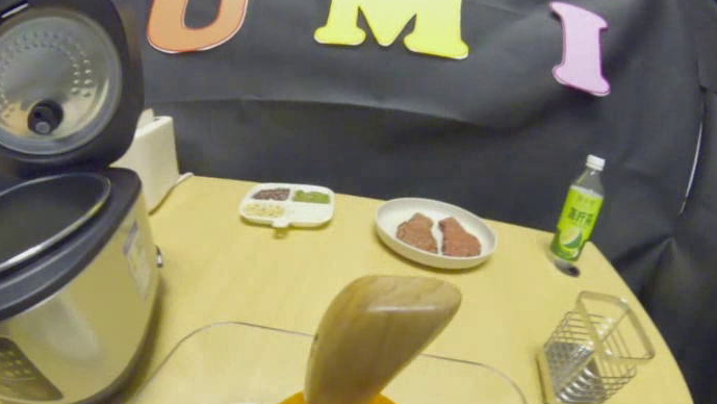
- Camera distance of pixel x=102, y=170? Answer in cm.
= 26.8
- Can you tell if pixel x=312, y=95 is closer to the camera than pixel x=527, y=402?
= no
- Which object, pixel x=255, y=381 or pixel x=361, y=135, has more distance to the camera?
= pixel x=361, y=135
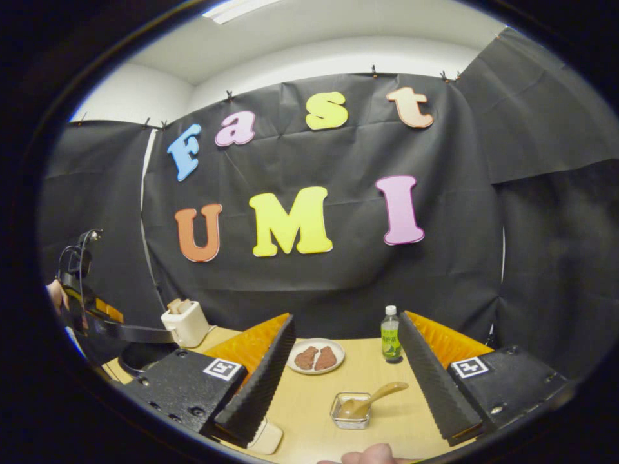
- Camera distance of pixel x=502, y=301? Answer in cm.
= 54.6
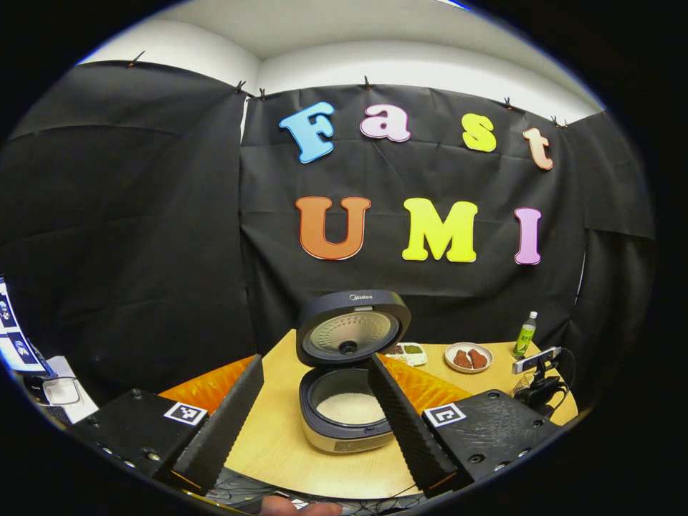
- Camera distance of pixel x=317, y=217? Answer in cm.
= 95.3
